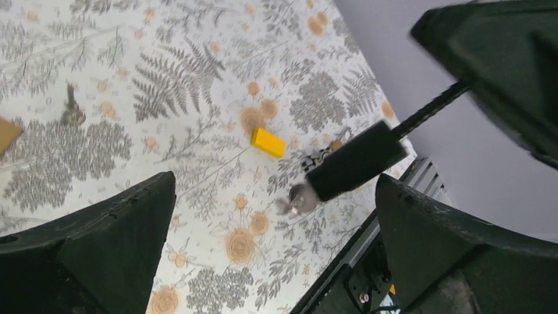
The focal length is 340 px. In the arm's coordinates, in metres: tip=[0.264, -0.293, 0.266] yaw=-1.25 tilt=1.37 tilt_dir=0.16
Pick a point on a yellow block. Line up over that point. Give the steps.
Yellow block: at (264, 141)
Where the gripper would land: (119, 242)
Error right in the image ≈ 0.163 m
Error up in the image ≈ 0.148 m
Image right, in the arm's axes = (cos(yaw), sin(yaw)) = (cos(-1.25), sin(-1.25)) = (0.315, -0.949)
Image up, in the arm's axes = (-sin(yaw), cos(yaw)) = (0.949, 0.315)
Move = error right * image right + error up * image up = 0.163 * (0.315, -0.949) + 0.148 * (0.949, 0.315) = (0.192, -0.108) m
New position = tip + move = (0.264, -0.293) + (0.192, -0.108) = (0.456, -0.401) m
Length of the move = sqrt(0.192^2 + (-0.108)^2) = 0.220 m
Lined up before moving (within 0.02 m)? 0.220 >= 0.02, so no
